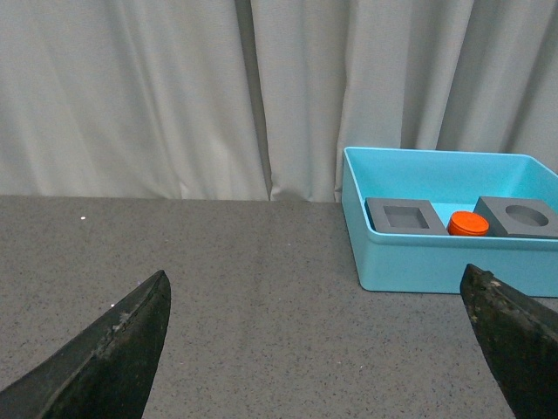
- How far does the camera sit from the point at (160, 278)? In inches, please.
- Maybe 3.6 inches.
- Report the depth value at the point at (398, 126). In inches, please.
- 22.2 inches or so.
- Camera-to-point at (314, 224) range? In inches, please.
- It's 22.8 inches away.
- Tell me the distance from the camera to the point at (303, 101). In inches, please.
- About 20.7 inches.
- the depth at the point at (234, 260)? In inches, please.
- About 19.7 inches from the camera.
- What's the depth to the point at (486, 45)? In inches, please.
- About 20.4 inches.
